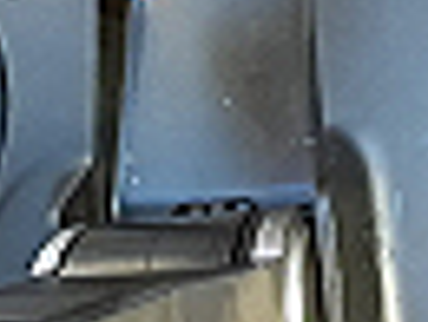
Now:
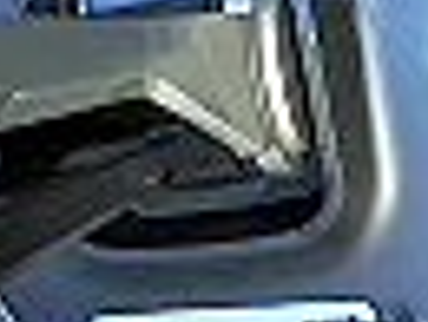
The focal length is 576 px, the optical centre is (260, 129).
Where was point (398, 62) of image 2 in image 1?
[418, 305]
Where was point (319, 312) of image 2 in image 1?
out of view
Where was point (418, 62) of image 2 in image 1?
out of view
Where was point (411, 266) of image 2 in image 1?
out of view
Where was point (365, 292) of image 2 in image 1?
out of view
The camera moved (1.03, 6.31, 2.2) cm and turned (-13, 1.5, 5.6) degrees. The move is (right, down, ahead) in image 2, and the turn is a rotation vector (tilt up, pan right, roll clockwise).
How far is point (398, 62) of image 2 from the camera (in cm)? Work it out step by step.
Match in image 1: (418, 305)
Lens distortion: small
With the camera's turn undone = (418, 305) rotated by (13, -1.5, -5.6) degrees = (406, 154)
Parallax in y = 154 - 62 = 92 px
Pixels from centre = 154 - 129 = 25 px
Depth = (focal length * move down - pixels from centre * move ahead) / parallax = (576 * 6.31 - 25 * 2.2) / 92 = (3634.56 - 55) / 92 = 3579.56 / 92 = 38.9 cm
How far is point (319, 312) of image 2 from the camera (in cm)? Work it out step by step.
Match in image 1: out of view, so can't triangulate
Depth ≈ 40.5 cm
